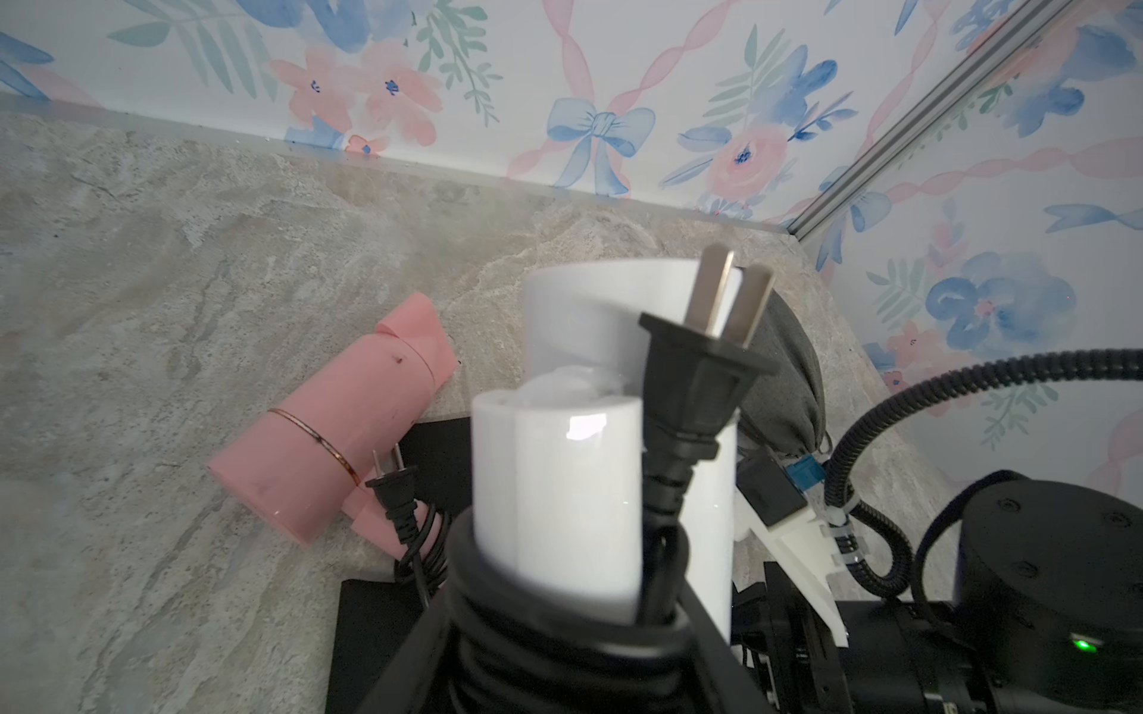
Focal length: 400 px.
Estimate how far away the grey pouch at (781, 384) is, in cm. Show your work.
True size ~ 17.9 cm
Edges: (777, 292), (785, 455)
Size in the image = sqrt((785 - 777)**2 + (455 - 292)**2) = 163 px
Distance = focal length * true size / size in the image = 400 * 17.9 / 163 = 43.9 cm
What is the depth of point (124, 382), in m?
0.25
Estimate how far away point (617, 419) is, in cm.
6.4
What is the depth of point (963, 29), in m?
0.52
